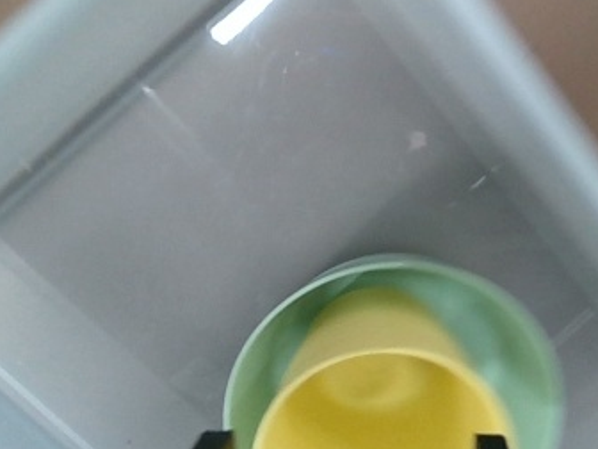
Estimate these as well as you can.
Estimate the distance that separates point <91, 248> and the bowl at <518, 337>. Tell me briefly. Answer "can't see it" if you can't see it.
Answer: 17.3 centimetres
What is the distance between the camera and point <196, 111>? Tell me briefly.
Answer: Looks like 26.5 centimetres.
